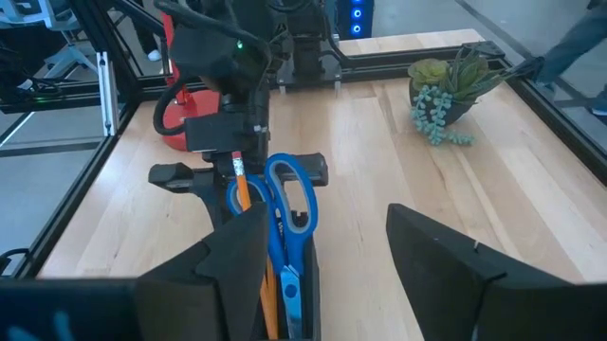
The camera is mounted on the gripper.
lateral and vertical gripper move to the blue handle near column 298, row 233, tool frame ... 1.5 cm left and 8.0 cm down
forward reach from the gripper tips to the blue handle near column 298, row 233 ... 11.9 cm
